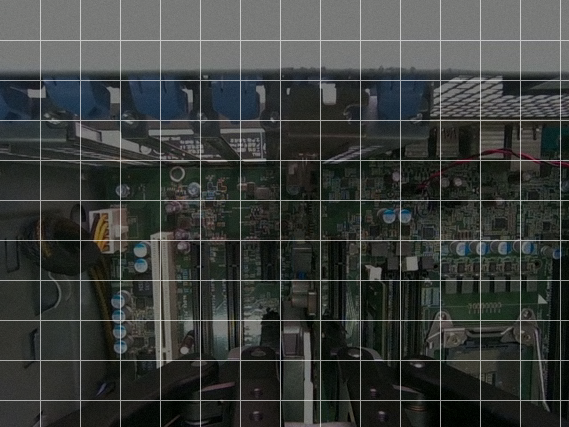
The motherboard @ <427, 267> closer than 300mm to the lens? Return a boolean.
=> True
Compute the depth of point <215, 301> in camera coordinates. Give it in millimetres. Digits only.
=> 211
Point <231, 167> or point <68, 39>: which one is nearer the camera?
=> point <68, 39>
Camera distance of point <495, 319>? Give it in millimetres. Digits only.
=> 220
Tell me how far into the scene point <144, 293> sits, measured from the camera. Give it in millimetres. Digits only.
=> 206
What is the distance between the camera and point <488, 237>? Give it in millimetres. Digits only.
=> 217
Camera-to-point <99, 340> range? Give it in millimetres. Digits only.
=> 203
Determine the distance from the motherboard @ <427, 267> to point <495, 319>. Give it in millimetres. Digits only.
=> 62
